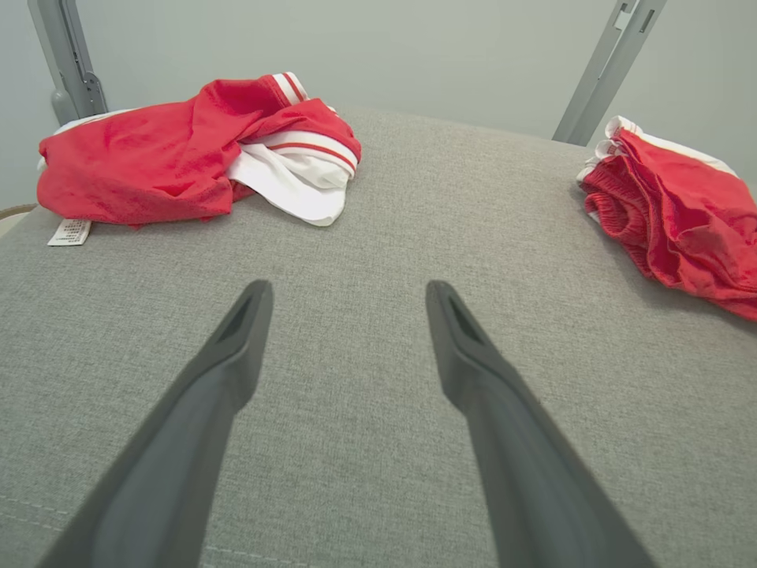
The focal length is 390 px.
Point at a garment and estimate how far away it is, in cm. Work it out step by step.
Location: (159, 162)
Endpoints: (39, 148), (360, 149)
Apparent size = √((360 - 39)² + (149 - 148)²) = 321 px
Actual size ≈ 24.0 cm
Distance = focal length × actual size / apparent size = 390 × 24.0 / 321 = 29.2 cm
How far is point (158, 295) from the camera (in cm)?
23.4
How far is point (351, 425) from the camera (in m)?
0.196
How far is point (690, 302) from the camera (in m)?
0.265
